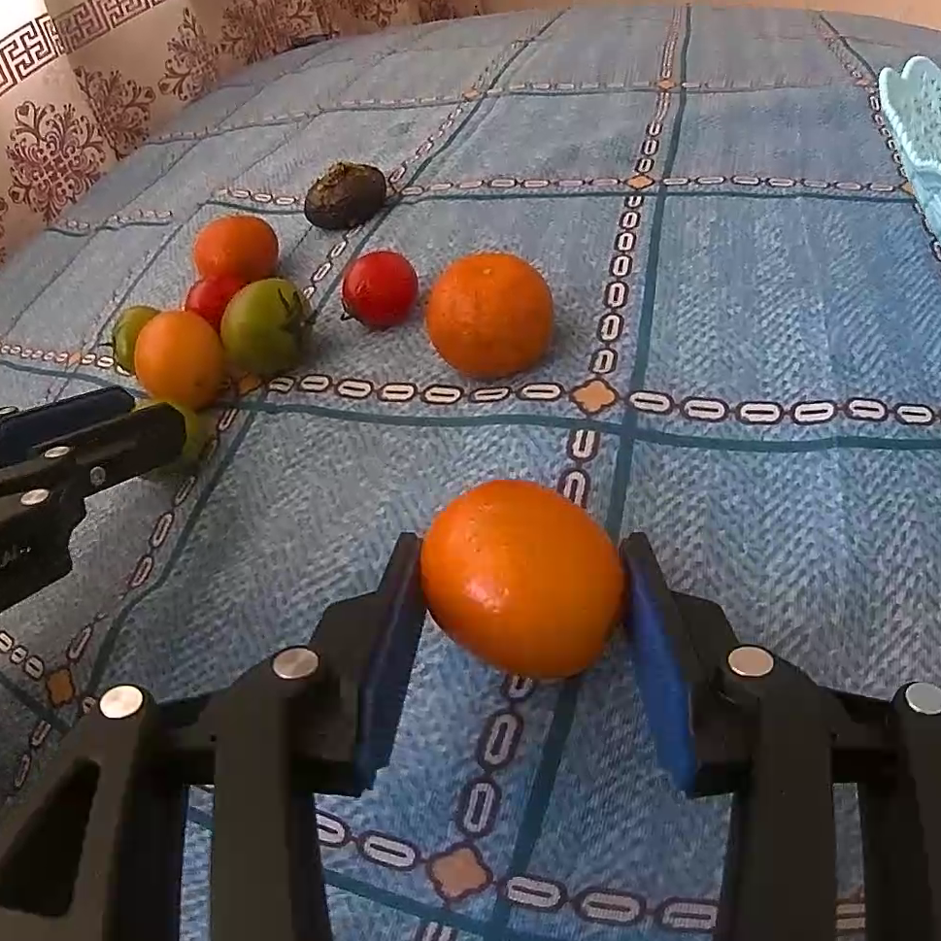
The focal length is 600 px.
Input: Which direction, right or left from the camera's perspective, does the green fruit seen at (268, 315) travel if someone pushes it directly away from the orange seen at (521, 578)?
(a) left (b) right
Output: (a) left
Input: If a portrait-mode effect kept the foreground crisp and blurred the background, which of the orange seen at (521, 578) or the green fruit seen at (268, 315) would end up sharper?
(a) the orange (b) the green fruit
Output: (a) the orange
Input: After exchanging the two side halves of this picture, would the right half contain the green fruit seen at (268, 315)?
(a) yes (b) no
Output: (a) yes
